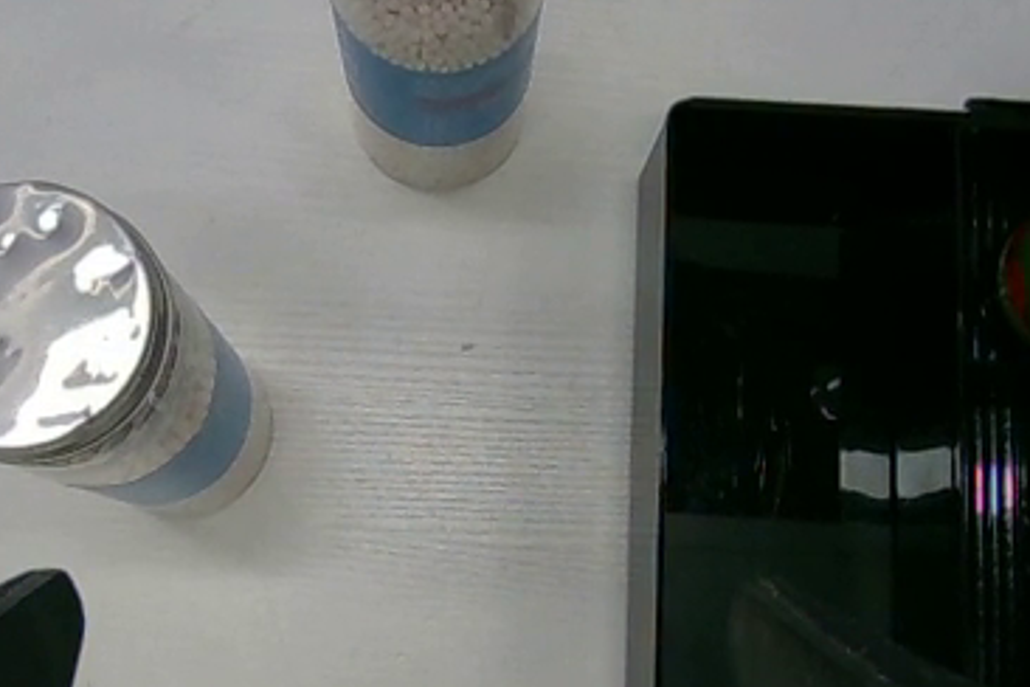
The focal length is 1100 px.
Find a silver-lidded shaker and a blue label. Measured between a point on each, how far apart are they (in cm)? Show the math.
Silver-lidded shaker: pixel (40, 339), depth ≈ 21.9 cm
Blue label: pixel (420, 108), depth ≈ 31.3 cm
Offset in the image plane ≈ 10.7 cm
Depth offset = 31.3 - 21.9 = 9.4 cm
Straight-line distance = √(offset in the image plane² + depth offset²) = √(10.7² + 9.4²) = 14.2 cm
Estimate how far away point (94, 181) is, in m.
0.38
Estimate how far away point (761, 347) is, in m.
0.37
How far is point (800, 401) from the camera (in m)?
0.37
